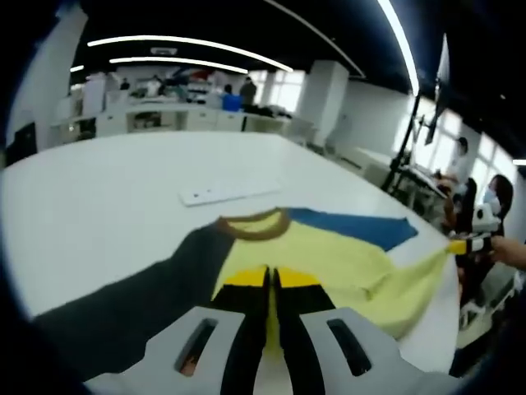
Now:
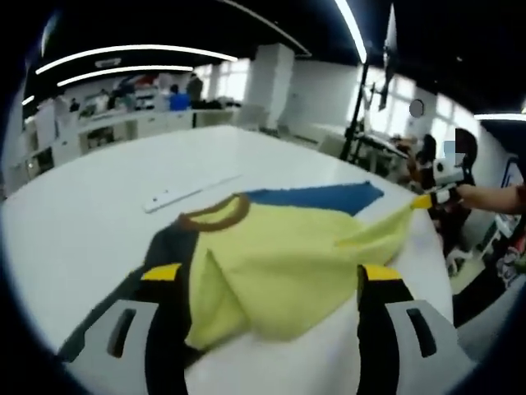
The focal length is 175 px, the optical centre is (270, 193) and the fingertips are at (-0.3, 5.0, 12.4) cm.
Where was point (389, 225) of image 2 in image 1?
[423, 268]
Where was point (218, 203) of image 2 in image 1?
[259, 213]
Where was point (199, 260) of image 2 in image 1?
[229, 269]
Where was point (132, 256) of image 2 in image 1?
[161, 247]
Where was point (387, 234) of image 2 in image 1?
[420, 278]
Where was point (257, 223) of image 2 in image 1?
[295, 242]
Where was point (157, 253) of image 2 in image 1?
[187, 251]
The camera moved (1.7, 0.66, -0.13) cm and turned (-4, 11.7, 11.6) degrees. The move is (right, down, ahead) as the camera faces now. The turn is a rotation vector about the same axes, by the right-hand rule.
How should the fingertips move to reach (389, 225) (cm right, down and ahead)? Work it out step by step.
Match in image 1: (423, 268)
Lens distortion: too large to triangulate
Depth by eye ≈ 26.3 cm
Right of the camera ≈ 21.8 cm
Down from the camera ≈ 6.0 cm
From the fingertips = (right, down, depth) - fingertips = (21.8, 6.0, 26.3) - (-0.3, 5.0, 12.4) = (22.1, 1.0, 13.9) cm
Is that point where the fingertips would close? no
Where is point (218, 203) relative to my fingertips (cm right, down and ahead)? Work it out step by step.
Match in image 1: (259, 213)
Lens distortion: small
Without the rotation = (259, 213) rotated by (4, -11.7, -11.6) degrees = (226, 207)
Parallax in x = 226 - 218 = 8 px, too small to triangulate
Depth by eye ≈ 30.8 cm
Right of the camera ≈ -9.5 cm
Down from the camera ≈ 1.9 cm
From the fingertips = (right, down, depth) - fingertips = (-9.5, 1.9, 30.8) - (-0.3, 5.0, 12.4) = (-9.2, -3.1, 18.4) cm
Is that point where the fingertips would close? no
